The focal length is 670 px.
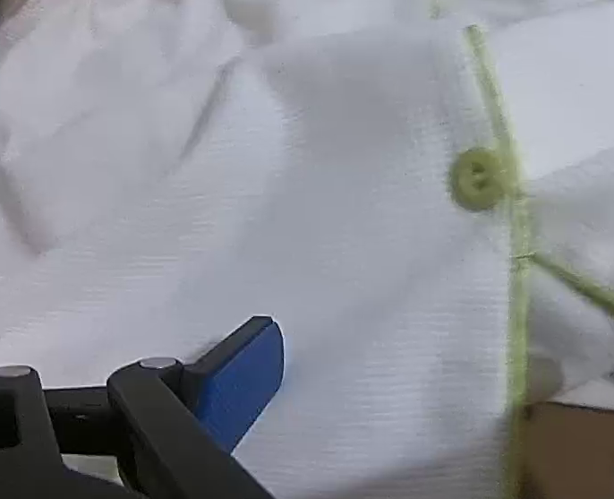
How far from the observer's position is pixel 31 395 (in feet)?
0.314

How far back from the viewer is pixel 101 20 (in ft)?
1.214

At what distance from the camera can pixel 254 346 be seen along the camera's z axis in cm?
14.0

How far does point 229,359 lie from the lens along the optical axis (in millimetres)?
131

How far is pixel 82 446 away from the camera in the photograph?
0.102 m
